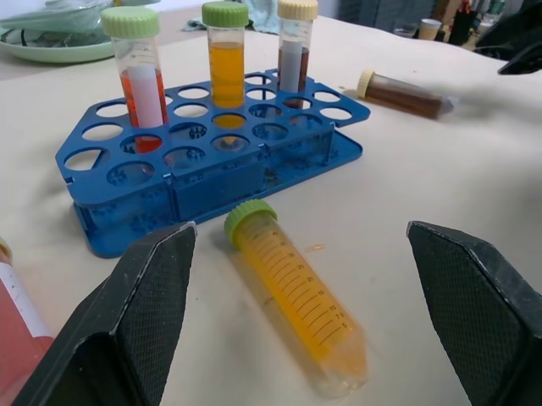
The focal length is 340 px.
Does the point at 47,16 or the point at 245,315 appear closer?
the point at 245,315

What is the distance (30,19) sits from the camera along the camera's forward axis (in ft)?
1.472

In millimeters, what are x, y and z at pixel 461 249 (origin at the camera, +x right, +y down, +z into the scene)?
(42, 10, 73)

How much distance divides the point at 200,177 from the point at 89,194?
0.065 meters

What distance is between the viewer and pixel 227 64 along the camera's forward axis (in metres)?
0.255

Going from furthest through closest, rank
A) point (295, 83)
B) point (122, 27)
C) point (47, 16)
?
point (47, 16), point (295, 83), point (122, 27)

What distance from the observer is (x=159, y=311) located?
0.073 metres

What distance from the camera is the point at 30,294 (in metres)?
0.178

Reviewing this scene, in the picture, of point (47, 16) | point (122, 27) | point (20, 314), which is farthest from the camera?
point (47, 16)

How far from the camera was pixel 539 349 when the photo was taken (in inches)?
2.16

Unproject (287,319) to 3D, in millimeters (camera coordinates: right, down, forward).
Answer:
(8, 61, 175)

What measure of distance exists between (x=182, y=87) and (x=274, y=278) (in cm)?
20.8

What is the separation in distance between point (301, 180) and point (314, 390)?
0.530 ft

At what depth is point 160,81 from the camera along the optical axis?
0.230m

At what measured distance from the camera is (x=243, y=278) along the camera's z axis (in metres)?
0.195

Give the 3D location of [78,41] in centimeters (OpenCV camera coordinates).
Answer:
(-28.0, -23.6, 47.5)

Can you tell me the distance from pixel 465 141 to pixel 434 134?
3.2 centimetres

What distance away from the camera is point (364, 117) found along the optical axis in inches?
10.95

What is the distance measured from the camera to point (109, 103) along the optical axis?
269mm

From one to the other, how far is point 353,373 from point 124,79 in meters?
0.221

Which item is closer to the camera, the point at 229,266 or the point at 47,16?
the point at 229,266

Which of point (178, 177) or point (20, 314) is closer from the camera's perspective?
point (20, 314)

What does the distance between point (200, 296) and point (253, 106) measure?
167 mm
